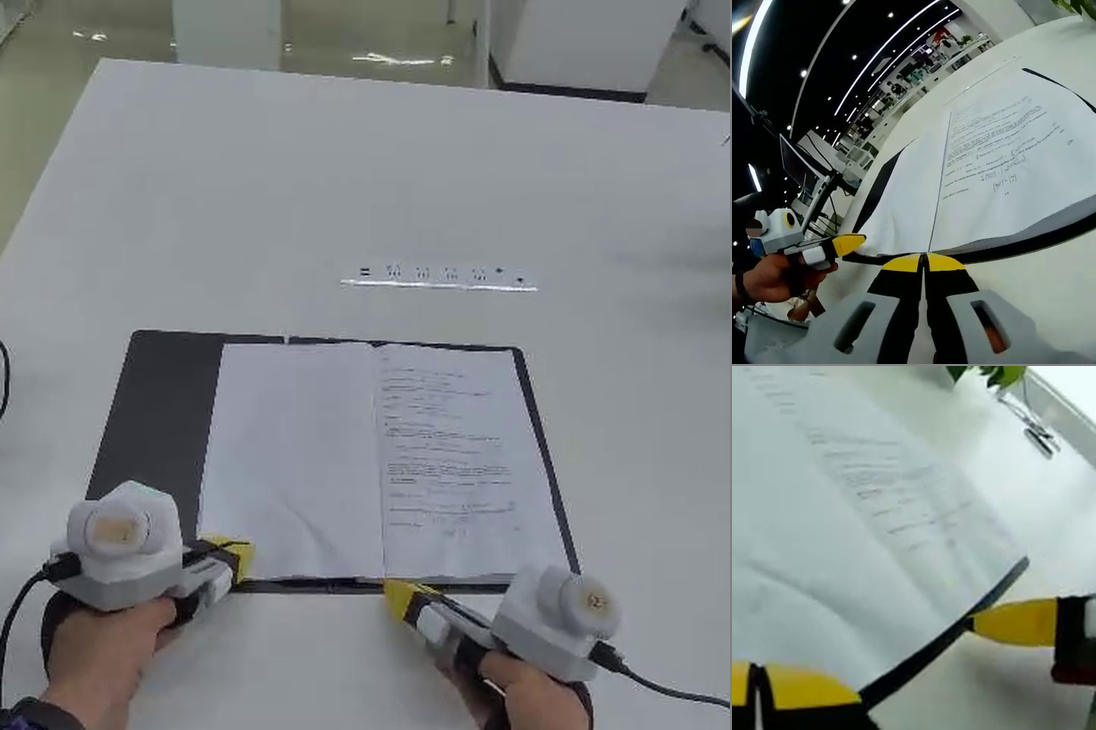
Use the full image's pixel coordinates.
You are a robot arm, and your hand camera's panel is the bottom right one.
**The spot at <830, 494> is how far from the spot at <919, 714>?
1) 14.8 cm
2) 31.5 cm**
1

**what's the gap in depth from the spot at <899, 566> to the spot at <993, 501>
1) 21.7 cm
2) 38.0 cm
3) 66.6 cm**
1

**How far into the scene is the spot at <759, 555>, counting from the camera?
1) 8.6 cm
2) 2.0 cm
3) 4.1 cm
4) 17.9 cm**
4

**Give me the depth of the spot at <830, 494>.
1) 24.9 cm
2) 38.7 cm**
1

**Where along the depth axis is the spot at <919, 714>, counting from the camera?
1) 10.3 cm
2) 5.6 cm
3) 18.7 cm**
3

**Compare the depth of the spot at <1010, 499> and the spot at <943, 597>; which is closer to the camera?
1) the spot at <943, 597>
2) the spot at <1010, 499>**
1

**What is the true 3D distance from the spot at <993, 501> to the spot at <1010, 499>?
1) 2.8 cm
2) 5.8 cm**
2

